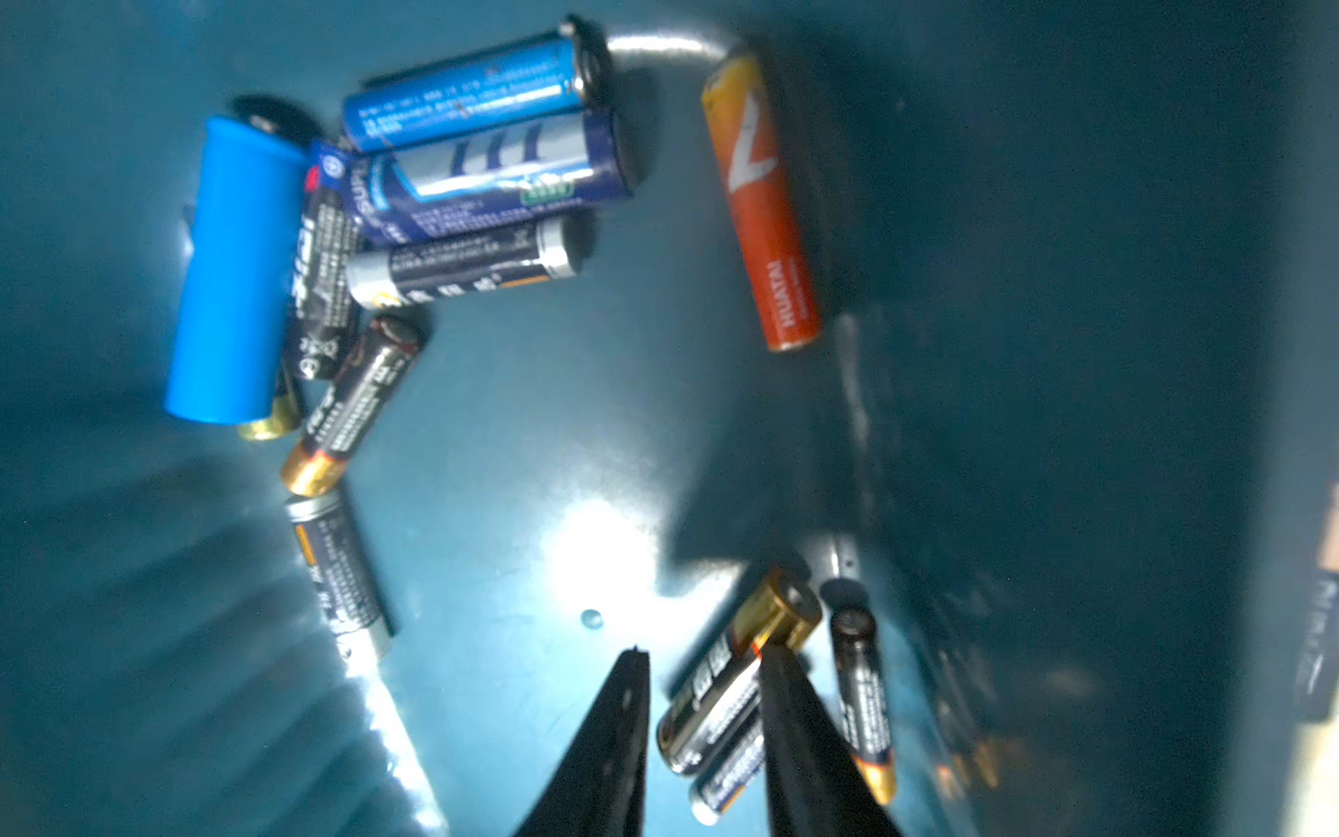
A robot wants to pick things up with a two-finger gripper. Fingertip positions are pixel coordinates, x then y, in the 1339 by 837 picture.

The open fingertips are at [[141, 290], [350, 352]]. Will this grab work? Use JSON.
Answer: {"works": true}

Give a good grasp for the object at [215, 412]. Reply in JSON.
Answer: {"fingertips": [[91, 259], [399, 371]]}

